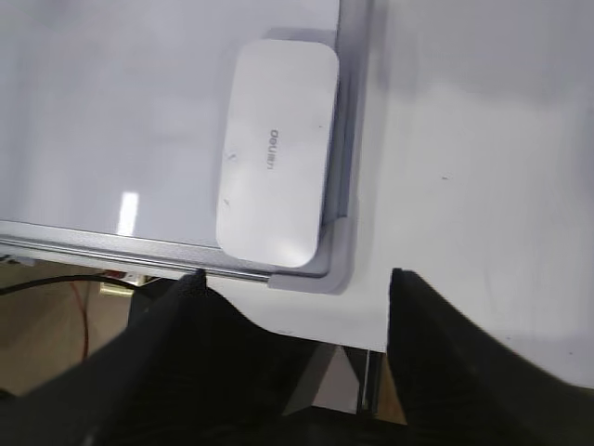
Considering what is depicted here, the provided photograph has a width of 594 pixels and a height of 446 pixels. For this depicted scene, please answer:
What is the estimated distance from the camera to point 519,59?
276 millimetres

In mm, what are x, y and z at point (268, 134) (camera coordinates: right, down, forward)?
(-17, -41, 261)

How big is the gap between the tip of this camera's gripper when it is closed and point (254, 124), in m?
0.16

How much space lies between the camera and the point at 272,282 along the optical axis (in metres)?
0.28

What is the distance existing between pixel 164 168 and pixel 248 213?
0.08 m

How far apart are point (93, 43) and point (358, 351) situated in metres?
0.29

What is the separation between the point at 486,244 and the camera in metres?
0.28

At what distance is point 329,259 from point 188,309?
18.2 centimetres

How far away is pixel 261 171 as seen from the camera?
0.856 feet

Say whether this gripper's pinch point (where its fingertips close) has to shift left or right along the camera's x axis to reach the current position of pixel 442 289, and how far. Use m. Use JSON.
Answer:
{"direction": "right", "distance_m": 0.089}

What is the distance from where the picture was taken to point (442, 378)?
83 millimetres

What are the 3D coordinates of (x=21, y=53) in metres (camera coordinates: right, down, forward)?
(-0.204, -0.112, 0.337)

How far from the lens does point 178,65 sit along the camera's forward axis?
12.23 inches

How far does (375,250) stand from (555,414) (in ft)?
0.75

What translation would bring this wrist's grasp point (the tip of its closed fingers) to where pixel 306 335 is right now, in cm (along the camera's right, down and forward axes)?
(0.6, 6.0, 17.8)

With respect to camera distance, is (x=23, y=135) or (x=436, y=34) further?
(x=23, y=135)

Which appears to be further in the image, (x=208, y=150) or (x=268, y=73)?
(x=208, y=150)

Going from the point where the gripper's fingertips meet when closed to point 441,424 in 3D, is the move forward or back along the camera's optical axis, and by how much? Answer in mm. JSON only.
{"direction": "back", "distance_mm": 38}

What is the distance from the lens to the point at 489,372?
0.245ft

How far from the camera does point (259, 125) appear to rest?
0.26 m

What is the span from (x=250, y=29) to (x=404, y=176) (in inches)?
5.48

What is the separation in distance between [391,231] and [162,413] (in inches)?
8.76

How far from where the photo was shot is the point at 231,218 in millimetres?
267

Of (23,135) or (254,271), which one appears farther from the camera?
(23,135)

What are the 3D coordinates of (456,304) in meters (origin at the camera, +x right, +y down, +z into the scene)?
(0.096, 0.060, 0.280)
